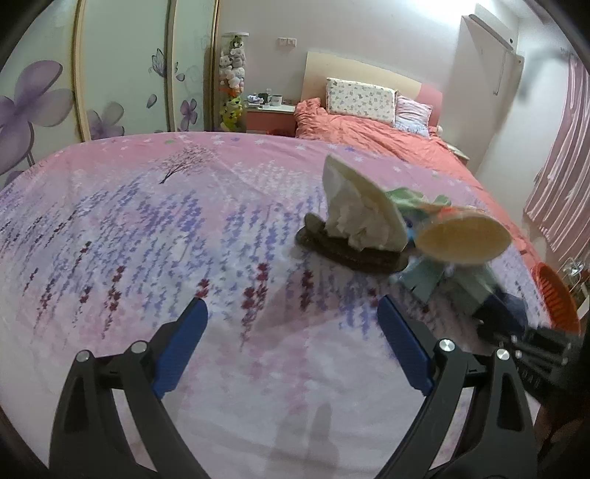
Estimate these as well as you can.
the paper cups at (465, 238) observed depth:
13.8 centimetres
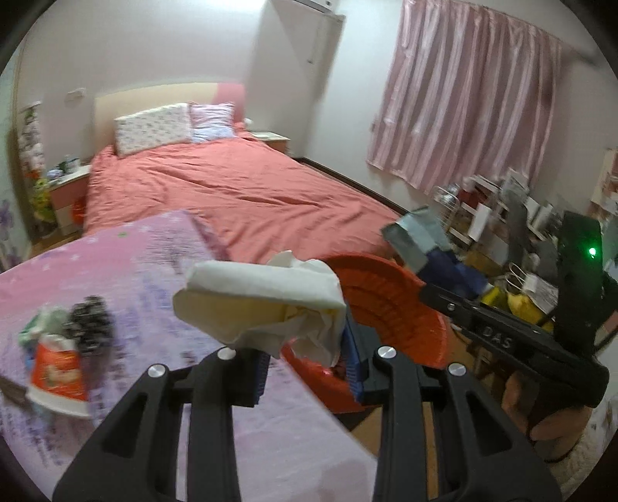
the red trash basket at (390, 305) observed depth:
44.2 centimetres
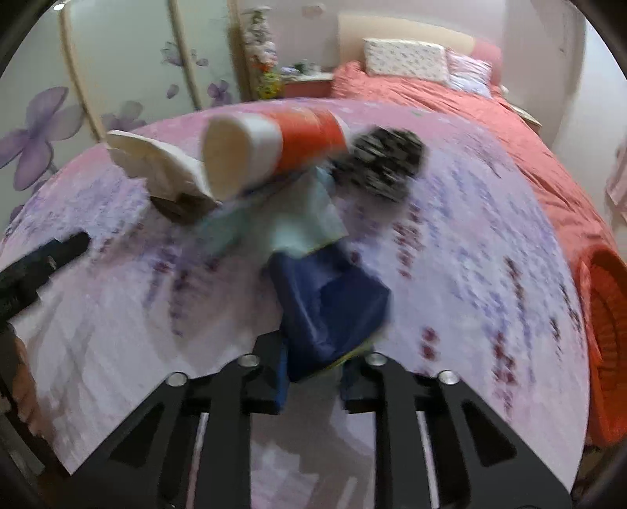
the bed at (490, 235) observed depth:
15.8 centimetres
